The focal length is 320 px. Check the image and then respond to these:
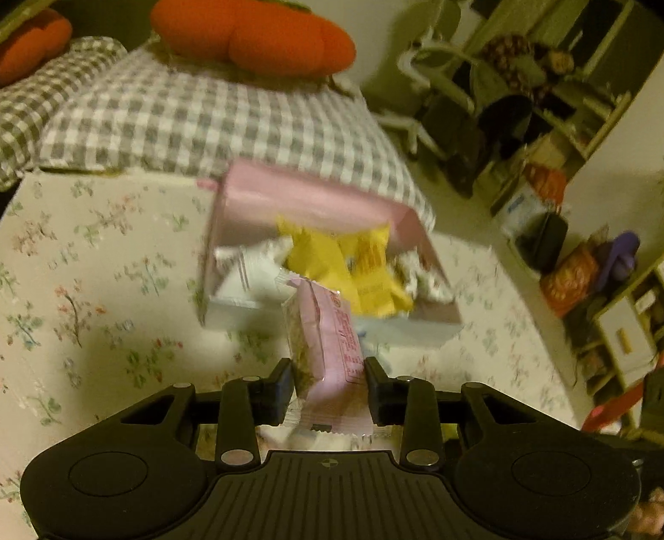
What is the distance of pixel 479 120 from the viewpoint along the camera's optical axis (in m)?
1.329

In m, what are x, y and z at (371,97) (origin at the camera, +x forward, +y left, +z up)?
(2.041, -0.286, 1.250)

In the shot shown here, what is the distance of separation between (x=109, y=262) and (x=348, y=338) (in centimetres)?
22.5

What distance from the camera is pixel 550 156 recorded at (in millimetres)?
1440

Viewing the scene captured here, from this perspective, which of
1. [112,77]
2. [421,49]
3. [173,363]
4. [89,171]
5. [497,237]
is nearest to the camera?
[173,363]

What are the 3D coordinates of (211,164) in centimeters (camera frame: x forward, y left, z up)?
(34.5, 14.3, 12.7)

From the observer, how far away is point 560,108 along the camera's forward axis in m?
1.494

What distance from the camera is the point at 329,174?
401mm

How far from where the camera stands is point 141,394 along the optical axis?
0.601 ft

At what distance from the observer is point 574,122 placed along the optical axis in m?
1.459

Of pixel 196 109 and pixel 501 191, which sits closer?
pixel 196 109

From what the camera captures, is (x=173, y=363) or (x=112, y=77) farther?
(x=112, y=77)

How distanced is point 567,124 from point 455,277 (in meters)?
1.647

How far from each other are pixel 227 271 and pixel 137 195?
0.156 meters

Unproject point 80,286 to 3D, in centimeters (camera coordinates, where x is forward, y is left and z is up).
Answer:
(20.4, 21.0, -1.0)

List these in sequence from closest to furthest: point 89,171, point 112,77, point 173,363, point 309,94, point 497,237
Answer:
point 173,363, point 89,171, point 112,77, point 309,94, point 497,237

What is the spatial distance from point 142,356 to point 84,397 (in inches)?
2.28

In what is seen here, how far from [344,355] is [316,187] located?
0.943ft

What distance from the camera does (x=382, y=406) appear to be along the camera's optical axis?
0.102 m

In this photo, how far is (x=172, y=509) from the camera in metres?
0.039

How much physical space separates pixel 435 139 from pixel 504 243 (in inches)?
29.05

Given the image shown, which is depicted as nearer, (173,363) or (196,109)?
(173,363)

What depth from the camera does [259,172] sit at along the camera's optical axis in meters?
0.353
